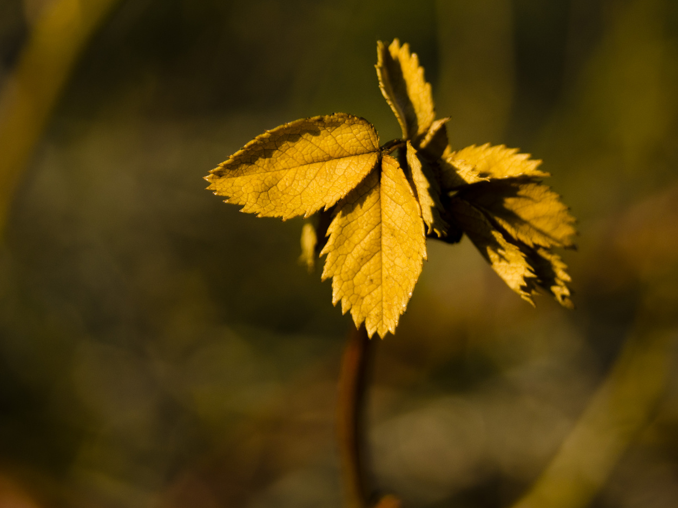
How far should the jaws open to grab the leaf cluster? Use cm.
About 4.5 cm
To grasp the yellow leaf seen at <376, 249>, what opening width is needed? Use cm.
About 1.3 cm
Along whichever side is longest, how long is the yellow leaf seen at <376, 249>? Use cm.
About 2.3 cm
